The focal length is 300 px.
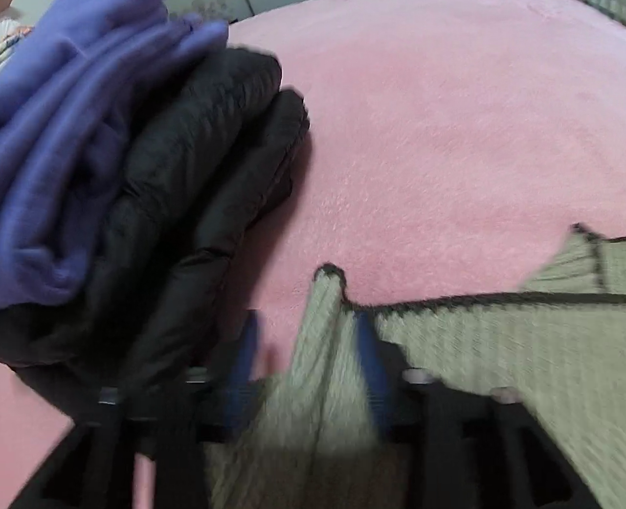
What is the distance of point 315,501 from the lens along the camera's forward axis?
0.073 metres

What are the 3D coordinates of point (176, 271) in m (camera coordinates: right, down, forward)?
(-0.058, 0.008, 0.119)

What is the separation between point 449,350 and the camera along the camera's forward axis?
92mm

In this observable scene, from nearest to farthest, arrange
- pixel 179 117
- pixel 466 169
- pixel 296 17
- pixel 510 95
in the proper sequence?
pixel 179 117 → pixel 466 169 → pixel 510 95 → pixel 296 17

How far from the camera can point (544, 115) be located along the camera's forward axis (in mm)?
160

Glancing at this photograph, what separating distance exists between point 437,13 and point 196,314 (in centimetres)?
59.4

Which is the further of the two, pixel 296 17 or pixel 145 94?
pixel 296 17

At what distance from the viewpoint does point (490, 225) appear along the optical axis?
130mm

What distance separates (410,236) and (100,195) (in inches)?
5.56

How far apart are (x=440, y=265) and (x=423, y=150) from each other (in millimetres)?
85

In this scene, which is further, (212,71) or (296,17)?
(296,17)

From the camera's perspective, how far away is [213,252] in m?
0.128

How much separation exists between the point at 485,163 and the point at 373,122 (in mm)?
91

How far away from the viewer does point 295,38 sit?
44.3 centimetres

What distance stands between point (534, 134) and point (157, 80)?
0.237 meters

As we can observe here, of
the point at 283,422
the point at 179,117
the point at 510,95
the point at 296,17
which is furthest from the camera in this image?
the point at 296,17

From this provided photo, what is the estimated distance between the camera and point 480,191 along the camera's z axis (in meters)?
0.143

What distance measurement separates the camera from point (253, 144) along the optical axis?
15.4cm

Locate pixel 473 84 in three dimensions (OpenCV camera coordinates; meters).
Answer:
(0.142, -0.145, 0.204)

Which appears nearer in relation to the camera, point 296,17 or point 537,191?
point 537,191

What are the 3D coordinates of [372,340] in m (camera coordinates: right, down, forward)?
(0.020, 0.028, 0.096)

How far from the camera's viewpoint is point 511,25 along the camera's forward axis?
0.290 metres
